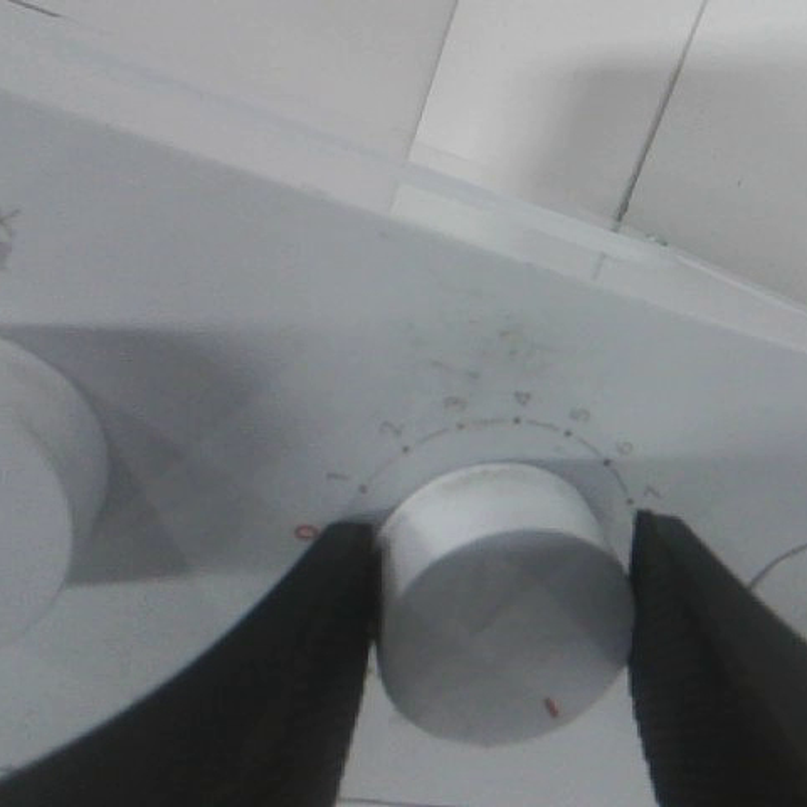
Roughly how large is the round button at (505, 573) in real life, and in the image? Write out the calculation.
Physical span ≈ 3.7 cm
Endpoints: (505, 464), (505, 742)
Span in the image = 742 - 464 = 278 px
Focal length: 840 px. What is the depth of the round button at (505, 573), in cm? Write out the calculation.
Depth = focal length * physical span / span in the image = 840 * 3.7 / 278 = 11.2 cm
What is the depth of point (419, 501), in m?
0.116
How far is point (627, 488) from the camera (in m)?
0.127
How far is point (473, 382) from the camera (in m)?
0.116
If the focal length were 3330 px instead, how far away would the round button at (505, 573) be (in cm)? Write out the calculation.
Depth = focal length * physical span / span in the image = 3330 * 3.7 / 278 = 44.3 cm
